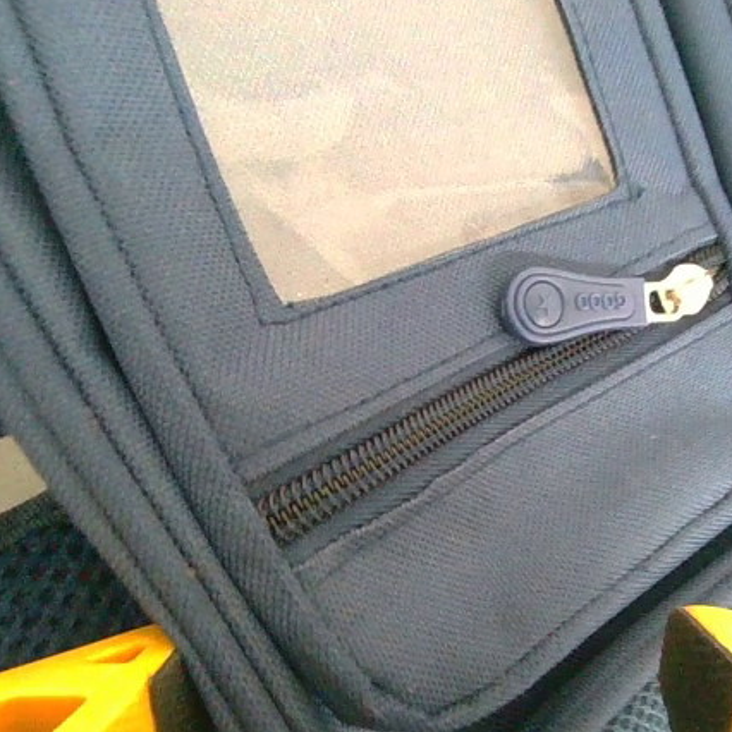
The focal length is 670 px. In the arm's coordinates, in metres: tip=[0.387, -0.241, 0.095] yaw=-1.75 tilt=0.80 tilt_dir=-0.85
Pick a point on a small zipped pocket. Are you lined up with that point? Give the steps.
Small zipped pocket: at (542, 506)
Going straight down, the gripper lands at: (415, 634)
Error right in the image ≈ 0.025 m
Error up in the image ≈ 0.019 m
Image right, in the arm's axes = (cos(yaw), sin(yaw)) = (cos(-1.75), sin(-1.75)) = (-0.178, -0.984)
Image up, in the arm's axes = (-sin(yaw), cos(yaw)) = (0.984, -0.178)
Move = error right × image right + error up × image up = 0.025 × (-0.178, -0.984) + 0.019 × (0.984, -0.178) = (0.014, -0.028) m
New position = tip + move = (0.387, -0.241) + (0.014, -0.028) = (0.401, -0.269) m
Distance to move = √(0.014² + (-0.028)²) = 0.031 m
Lined up (within 0.02 m)? 0.031 ≥ 0.02, so no
